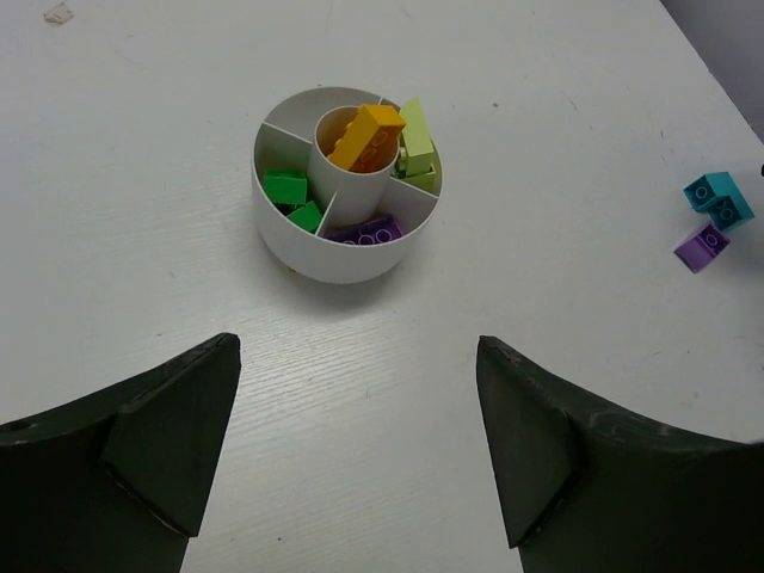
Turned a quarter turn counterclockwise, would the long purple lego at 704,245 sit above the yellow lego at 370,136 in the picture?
Yes
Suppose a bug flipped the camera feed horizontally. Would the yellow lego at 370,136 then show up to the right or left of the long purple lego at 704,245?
Right
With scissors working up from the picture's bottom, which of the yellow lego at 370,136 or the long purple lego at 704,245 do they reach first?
The long purple lego
